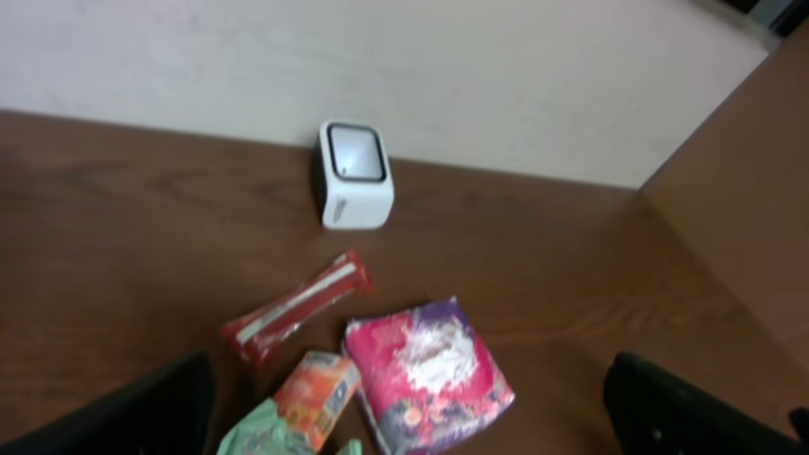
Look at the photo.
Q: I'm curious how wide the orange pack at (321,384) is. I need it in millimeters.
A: About 51mm, judging by the image.
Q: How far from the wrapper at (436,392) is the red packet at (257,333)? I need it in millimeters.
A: It's about 165mm.
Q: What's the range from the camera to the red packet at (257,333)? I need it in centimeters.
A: Looks like 36.3cm.
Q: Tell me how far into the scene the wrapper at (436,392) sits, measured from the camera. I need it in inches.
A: The wrapper at (436,392) sits about 13.7in away.
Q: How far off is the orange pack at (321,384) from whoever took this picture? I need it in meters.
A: Somewhere near 0.333m.
